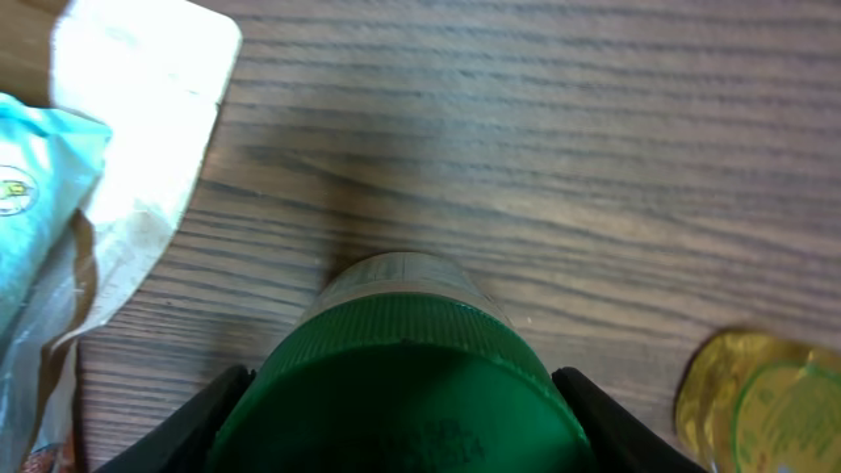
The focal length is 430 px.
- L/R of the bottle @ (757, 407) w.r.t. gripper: Right
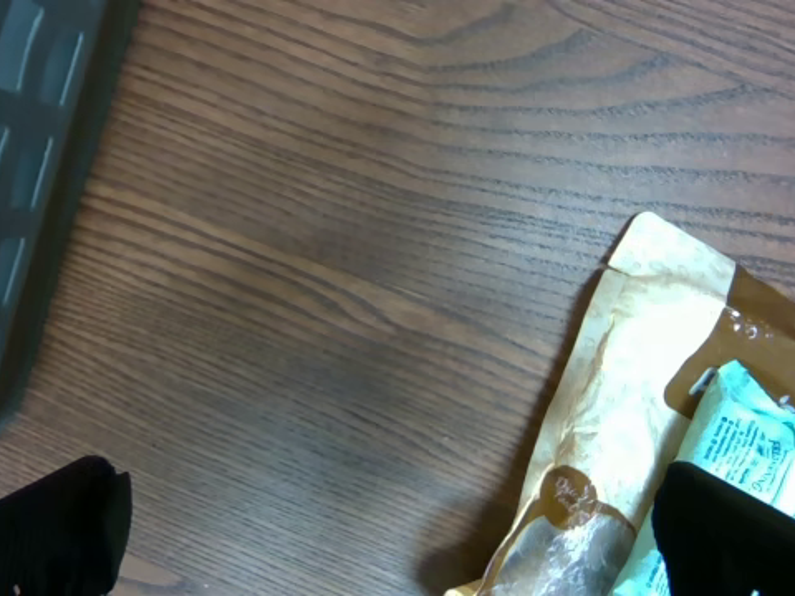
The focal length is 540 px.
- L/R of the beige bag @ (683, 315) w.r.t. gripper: Right
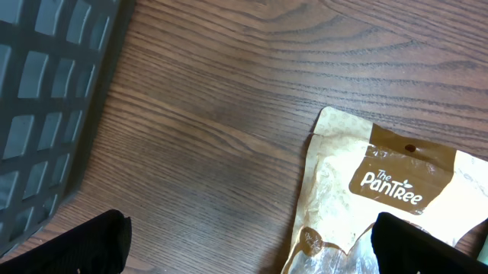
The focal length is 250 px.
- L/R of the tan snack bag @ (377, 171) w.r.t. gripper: Right
